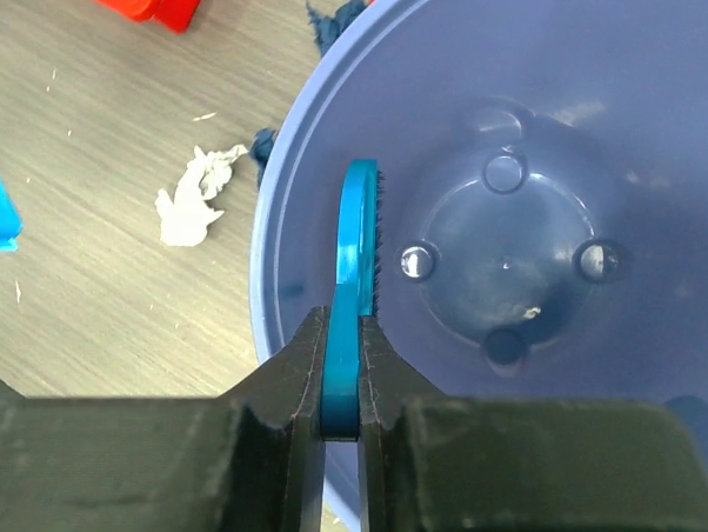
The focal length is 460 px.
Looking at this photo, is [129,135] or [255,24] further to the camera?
[129,135]

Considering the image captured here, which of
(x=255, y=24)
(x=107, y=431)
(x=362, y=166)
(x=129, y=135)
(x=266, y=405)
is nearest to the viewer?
(x=107, y=431)

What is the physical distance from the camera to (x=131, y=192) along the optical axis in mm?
478

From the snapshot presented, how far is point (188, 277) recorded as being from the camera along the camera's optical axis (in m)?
0.47

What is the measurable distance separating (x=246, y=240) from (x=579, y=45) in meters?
0.35

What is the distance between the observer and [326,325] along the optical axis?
4.89 inches

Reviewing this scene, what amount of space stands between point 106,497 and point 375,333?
0.09 meters

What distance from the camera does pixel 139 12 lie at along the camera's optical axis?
0.38m

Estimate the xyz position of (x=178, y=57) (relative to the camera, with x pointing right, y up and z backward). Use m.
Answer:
(-0.179, 0.213, -0.463)

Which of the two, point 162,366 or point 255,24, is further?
point 162,366

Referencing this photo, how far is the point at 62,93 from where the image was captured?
48.9 centimetres

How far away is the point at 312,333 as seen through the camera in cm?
11.7

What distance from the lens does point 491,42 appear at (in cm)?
16.2

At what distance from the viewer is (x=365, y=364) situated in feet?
0.32

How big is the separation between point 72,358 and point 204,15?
38.8 centimetres

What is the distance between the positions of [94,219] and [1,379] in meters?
0.22

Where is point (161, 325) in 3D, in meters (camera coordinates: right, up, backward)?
(-0.200, -0.062, -0.477)

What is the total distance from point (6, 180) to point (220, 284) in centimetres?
28.2

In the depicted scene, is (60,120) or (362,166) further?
(60,120)

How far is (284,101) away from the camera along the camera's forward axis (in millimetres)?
445

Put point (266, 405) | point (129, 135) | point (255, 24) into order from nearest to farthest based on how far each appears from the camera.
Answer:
point (266, 405) < point (255, 24) < point (129, 135)

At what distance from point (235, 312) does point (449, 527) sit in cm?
45.0

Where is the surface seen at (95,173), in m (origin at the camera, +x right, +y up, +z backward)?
(-0.275, 0.098, -0.485)
